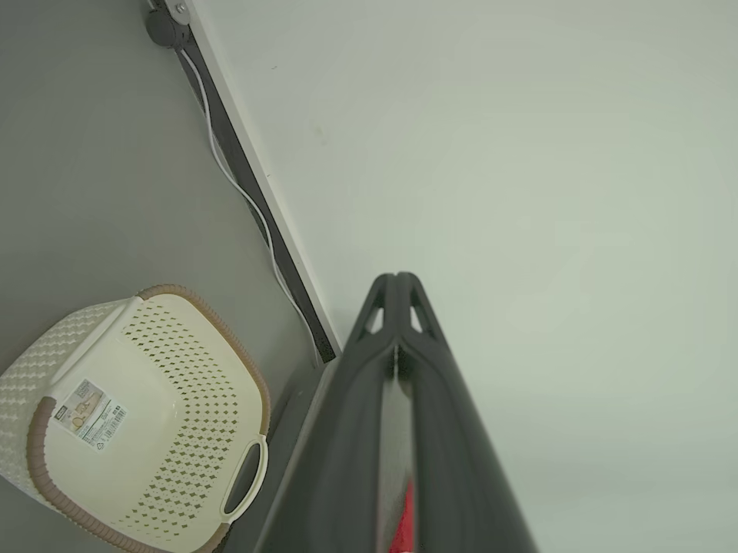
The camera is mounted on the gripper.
<question>Along the viewing direction, how far away is pixel (x=538, y=164)?</question>
<answer>0.455 m</answer>
<question>Tell me the distance from the viewpoint to pixel (x=620, y=223).</question>
<answer>0.456 m</answer>
<question>Need the farther of pixel (x=644, y=153) and pixel (x=524, y=238) from the camera.</question>
<answer>pixel (x=524, y=238)</answer>
<question>Which one is closer up, pixel (x=633, y=291) or pixel (x=297, y=238)?</question>
<answer>pixel (x=633, y=291)</answer>
<question>Is pixel (x=310, y=97) nearer than 0.65 m to the camera or not?</question>
<answer>yes</answer>
